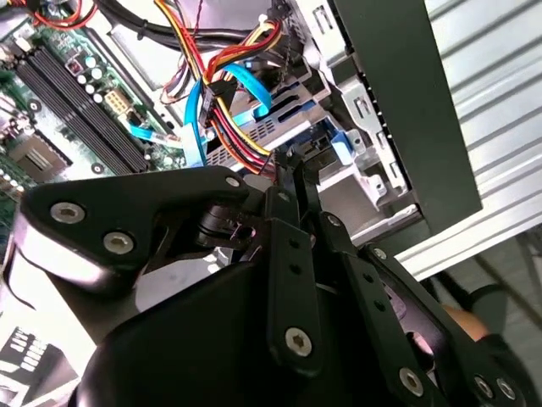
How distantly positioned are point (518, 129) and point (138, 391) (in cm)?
46.9

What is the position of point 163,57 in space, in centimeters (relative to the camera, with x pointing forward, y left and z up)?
(29.7, 9.5, 12.9)

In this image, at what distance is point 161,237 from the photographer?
0.306 feet

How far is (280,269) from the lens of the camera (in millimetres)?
80

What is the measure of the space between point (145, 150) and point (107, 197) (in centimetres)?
26.9

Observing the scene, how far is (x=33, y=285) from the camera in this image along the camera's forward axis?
6.9 cm

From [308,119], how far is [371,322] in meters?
0.15

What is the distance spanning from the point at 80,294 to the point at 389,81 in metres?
0.16

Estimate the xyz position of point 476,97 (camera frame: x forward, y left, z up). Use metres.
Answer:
(0.359, -0.223, 0.112)

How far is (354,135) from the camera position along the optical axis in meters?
0.19

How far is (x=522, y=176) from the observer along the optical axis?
16.55 inches

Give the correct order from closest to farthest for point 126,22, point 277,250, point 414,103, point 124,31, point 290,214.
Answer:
point 277,250
point 290,214
point 414,103
point 126,22
point 124,31

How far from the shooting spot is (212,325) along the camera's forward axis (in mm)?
67

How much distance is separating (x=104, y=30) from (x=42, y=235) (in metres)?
0.28

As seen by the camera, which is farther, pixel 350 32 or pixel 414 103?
pixel 414 103

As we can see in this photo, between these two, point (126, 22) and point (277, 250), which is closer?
point (277, 250)

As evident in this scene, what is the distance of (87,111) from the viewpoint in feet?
0.98

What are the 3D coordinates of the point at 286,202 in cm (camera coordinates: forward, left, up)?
(12.2, -0.6, 0.0)

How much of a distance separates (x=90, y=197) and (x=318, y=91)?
0.18 meters

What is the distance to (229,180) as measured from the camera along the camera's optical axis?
0.371 feet

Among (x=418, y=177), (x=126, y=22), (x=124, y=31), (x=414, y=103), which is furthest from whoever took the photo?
(x=124, y=31)

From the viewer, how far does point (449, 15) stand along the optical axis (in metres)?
0.31

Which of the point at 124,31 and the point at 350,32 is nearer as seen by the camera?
the point at 350,32
